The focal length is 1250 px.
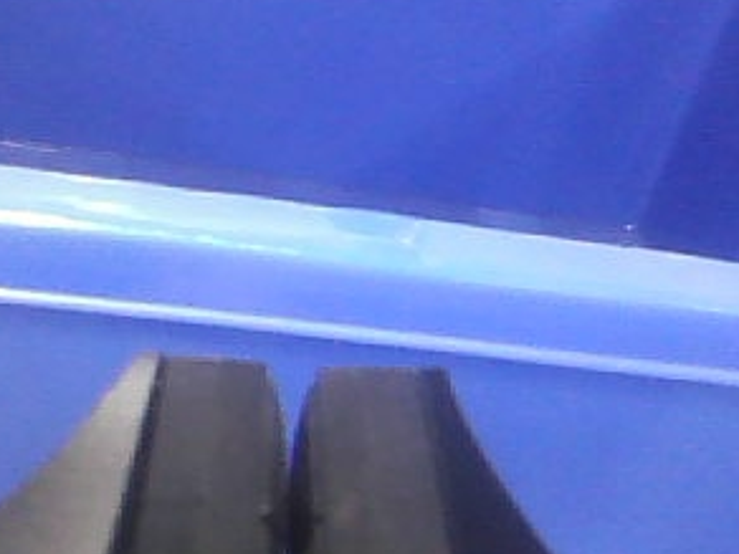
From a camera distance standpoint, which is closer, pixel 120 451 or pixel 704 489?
pixel 120 451

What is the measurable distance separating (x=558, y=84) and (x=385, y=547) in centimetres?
47.7

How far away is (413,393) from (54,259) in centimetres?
8.8

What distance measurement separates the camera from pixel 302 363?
19.8 cm

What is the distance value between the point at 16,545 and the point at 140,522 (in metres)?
0.01

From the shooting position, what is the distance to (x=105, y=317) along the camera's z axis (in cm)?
19.1

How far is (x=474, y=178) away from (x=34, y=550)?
0.48 metres

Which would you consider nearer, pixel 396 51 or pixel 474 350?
pixel 474 350

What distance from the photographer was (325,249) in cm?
17.8

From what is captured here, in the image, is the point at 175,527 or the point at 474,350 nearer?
the point at 175,527

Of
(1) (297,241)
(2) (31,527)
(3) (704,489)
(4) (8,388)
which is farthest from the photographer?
(3) (704,489)

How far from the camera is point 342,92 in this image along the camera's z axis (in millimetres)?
523

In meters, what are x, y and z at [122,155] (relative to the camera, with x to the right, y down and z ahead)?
(-0.103, -0.050, 0.512)

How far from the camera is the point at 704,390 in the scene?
222mm

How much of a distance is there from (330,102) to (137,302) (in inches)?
13.84

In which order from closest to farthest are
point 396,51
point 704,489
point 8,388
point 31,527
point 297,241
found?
point 31,527, point 297,241, point 8,388, point 704,489, point 396,51

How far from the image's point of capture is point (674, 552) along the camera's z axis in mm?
252

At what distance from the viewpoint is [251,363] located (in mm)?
114

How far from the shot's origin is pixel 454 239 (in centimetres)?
19.0

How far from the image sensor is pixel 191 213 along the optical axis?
17.8 centimetres

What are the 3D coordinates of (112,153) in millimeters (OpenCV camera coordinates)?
(-107, -52, 514)

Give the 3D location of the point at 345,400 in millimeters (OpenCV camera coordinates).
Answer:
(-2, 10, 106)

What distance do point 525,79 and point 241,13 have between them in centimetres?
12.7
